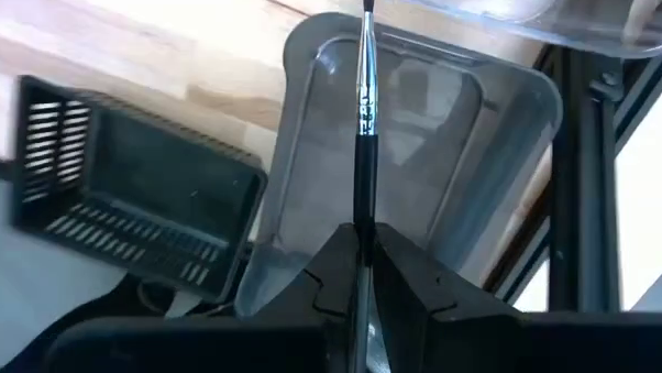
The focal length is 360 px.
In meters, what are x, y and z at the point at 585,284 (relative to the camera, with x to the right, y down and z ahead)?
(0.111, 0.043, 0.154)

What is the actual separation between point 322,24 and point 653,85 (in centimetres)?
21.4

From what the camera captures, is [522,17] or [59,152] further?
[59,152]

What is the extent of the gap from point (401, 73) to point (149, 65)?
17.8cm

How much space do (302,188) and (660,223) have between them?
27.7 centimetres

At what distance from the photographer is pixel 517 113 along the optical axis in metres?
0.240

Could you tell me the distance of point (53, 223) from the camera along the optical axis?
0.901 feet

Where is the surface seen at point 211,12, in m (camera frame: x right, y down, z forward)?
(-0.079, -0.116, 0.237)

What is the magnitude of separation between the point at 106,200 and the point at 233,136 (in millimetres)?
130

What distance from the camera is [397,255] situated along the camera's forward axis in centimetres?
8.4

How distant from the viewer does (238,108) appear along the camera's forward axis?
26.3 cm

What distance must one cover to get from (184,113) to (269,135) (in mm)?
65

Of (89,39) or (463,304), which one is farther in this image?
(89,39)

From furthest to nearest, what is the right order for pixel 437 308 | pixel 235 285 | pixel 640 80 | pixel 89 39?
pixel 235 285, pixel 89 39, pixel 640 80, pixel 437 308

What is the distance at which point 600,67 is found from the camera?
7.46 inches

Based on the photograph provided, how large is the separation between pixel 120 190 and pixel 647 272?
0.440 m

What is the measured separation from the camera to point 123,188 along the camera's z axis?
298 millimetres

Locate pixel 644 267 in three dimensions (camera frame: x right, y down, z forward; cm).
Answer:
(25.6, 6.7, 28.6)

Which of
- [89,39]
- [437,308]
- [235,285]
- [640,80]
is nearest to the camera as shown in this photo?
[437,308]

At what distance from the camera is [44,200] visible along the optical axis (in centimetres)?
27.3

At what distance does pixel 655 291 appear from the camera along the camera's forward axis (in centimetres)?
29.6

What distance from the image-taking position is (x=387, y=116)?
258mm

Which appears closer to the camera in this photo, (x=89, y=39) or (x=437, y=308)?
(x=437, y=308)
